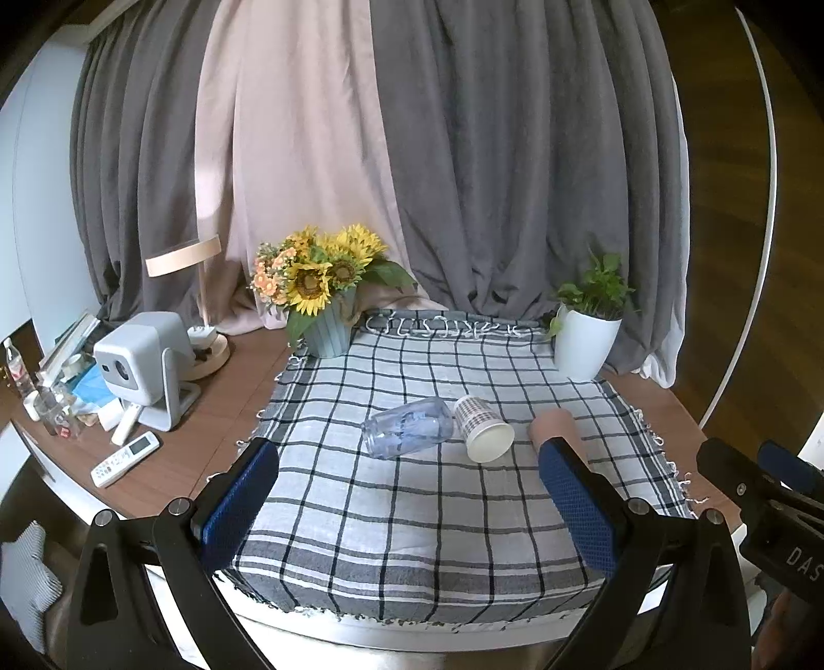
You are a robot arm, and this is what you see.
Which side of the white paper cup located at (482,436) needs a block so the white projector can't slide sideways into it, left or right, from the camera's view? left
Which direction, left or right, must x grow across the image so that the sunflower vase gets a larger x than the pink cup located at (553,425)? left
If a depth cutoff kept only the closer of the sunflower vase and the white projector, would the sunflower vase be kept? no
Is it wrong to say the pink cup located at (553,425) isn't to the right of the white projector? yes
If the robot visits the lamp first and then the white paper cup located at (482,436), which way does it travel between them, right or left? right
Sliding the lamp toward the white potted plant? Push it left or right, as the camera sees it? right
